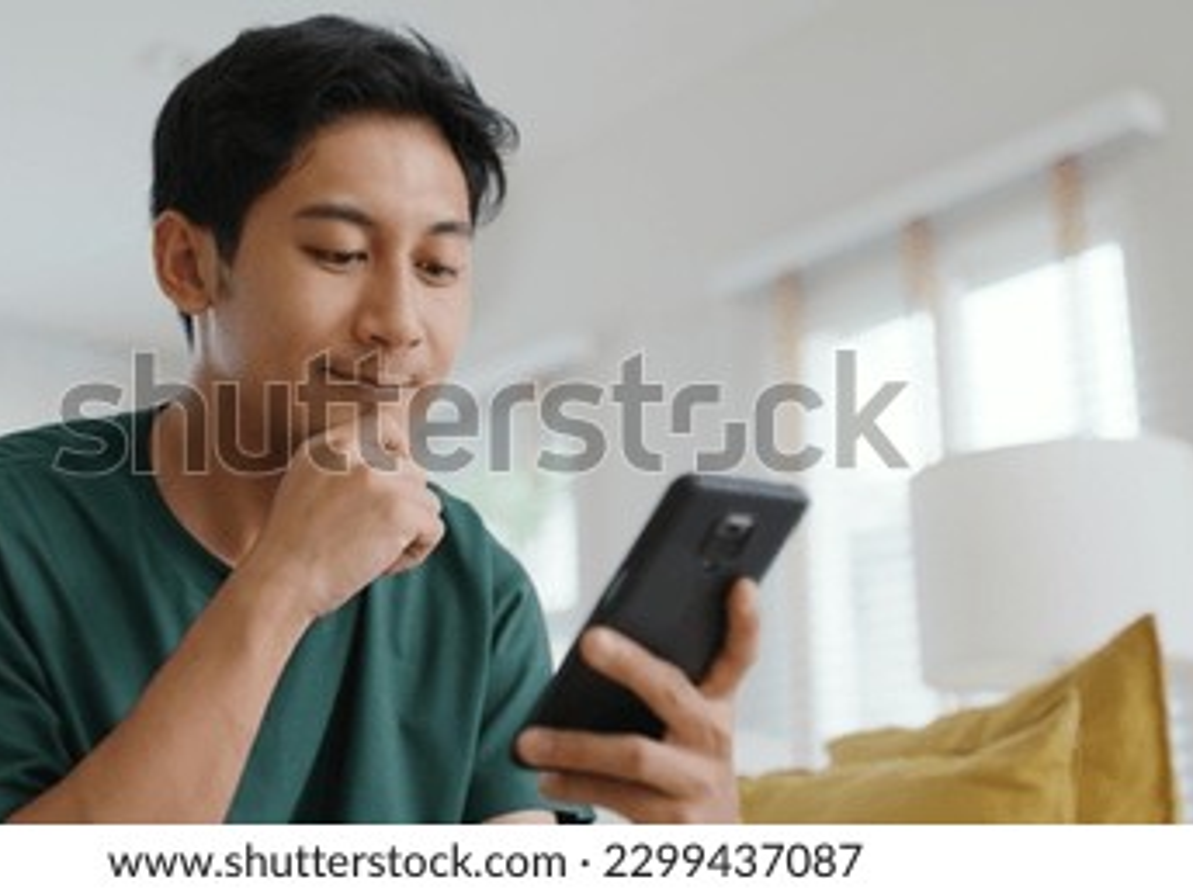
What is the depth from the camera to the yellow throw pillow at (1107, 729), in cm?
159.3
